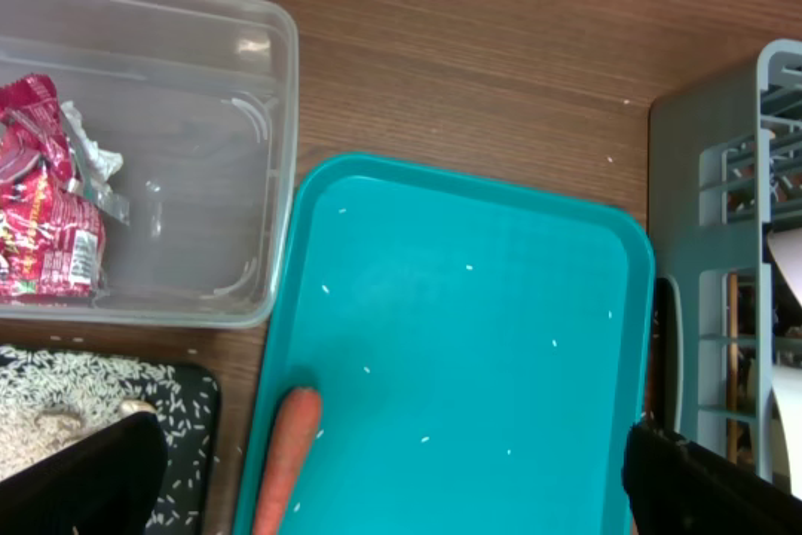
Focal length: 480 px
Prompt: How far away does the teal tray at (459, 324) sit from the point where this was shot? In millimetres, please.
Response: 384

Prompt: left/right distance from the fingertips to the teal tray at (459, 324)
In millimetres, please.
Response: 50 right

Prompt: Tell me which way, left or right, the TCP should go for the carrot at (300, 409).
Response: left

Prompt: Quick check: fingertips to the carrot at (300, 409), along the approach axis, how far? In millimetres, please.
Response: 183

